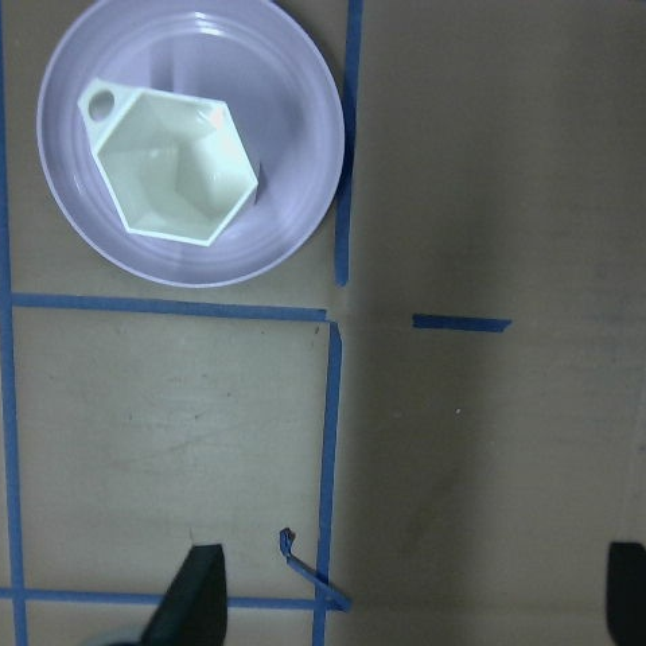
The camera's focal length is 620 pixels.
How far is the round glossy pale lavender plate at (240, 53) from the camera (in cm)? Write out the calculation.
True size ≈ 19.9 cm
Edge pixels: (38, 143), (342, 143)
Size in pixels = 342 − 38 = 304 px
Depth = focal length × true size / size in pixels = 620 × 19.9 / 304 = 40.6 cm
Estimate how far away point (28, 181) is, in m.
0.434
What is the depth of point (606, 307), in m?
0.466
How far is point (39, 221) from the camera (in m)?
0.440
